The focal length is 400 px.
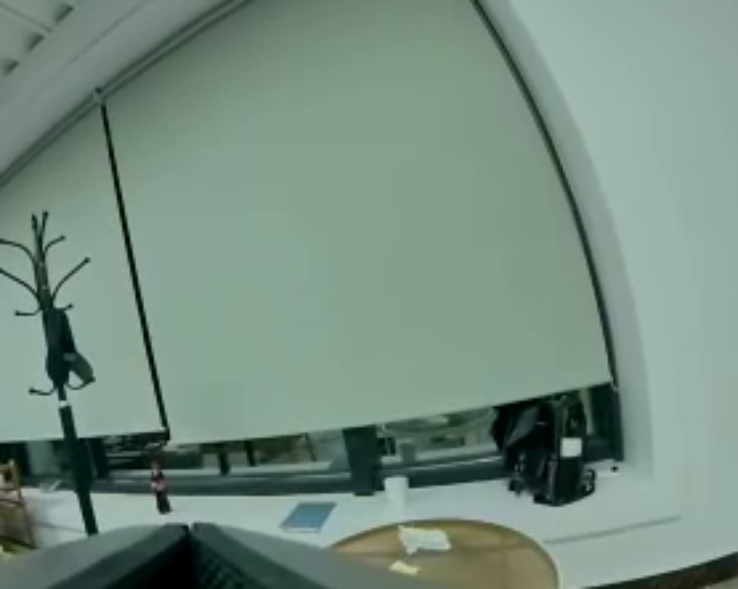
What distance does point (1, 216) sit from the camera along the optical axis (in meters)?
1.898

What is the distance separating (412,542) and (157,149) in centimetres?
184.9

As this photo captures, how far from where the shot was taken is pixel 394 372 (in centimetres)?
144.8

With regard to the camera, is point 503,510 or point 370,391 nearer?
point 503,510

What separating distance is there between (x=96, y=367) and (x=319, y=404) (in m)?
1.202

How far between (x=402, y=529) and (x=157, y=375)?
48.77 inches

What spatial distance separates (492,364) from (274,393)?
2.590ft

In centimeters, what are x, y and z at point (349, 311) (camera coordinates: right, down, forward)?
(-6.9, 6.1, 148.7)

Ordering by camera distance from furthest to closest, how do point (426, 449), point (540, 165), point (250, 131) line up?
point (426, 449)
point (250, 131)
point (540, 165)

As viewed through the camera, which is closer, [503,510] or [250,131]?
[503,510]

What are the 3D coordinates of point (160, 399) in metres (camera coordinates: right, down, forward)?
(-0.923, 0.483, 1.616)

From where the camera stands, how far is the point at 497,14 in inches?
53.99

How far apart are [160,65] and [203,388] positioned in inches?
63.28

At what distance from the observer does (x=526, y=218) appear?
4.596ft

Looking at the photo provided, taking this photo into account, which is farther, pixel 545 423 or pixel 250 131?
pixel 250 131

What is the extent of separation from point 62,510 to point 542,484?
2230 millimetres

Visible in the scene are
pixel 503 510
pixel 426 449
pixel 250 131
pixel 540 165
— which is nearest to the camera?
pixel 503 510

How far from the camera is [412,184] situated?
1467mm

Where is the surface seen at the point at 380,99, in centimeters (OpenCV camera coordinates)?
(7.7, -71.3, 149.4)

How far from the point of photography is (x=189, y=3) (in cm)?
156.2

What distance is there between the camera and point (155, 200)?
1.660m

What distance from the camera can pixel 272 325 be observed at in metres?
1.535

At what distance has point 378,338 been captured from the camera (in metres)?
1.463
